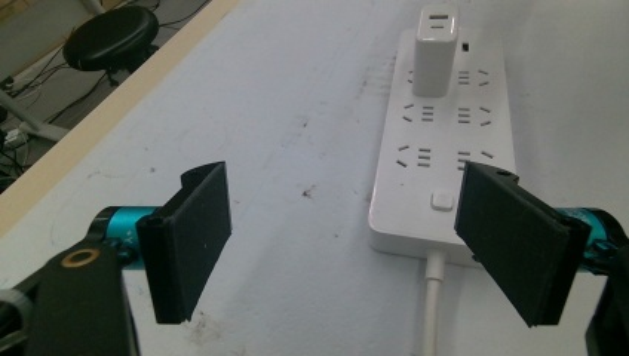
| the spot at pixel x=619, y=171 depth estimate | 22.0 cm. |
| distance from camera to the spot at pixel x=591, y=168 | 22.5 cm. |
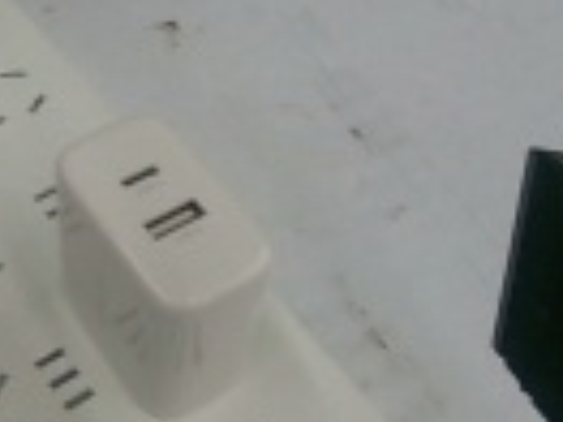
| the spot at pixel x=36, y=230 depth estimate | 23.4 cm. |
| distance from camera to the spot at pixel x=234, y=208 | 19.3 cm. |
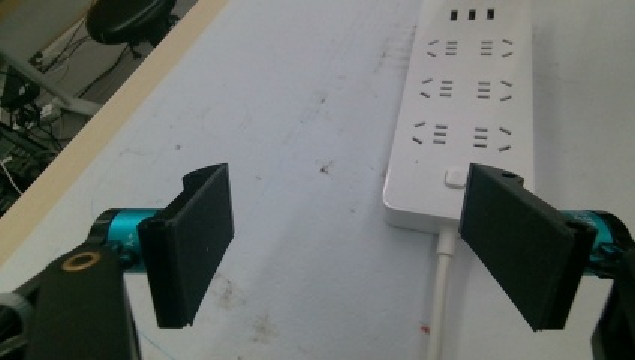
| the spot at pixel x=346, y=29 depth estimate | 34.5 cm. |
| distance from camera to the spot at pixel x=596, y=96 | 24.0 cm. |
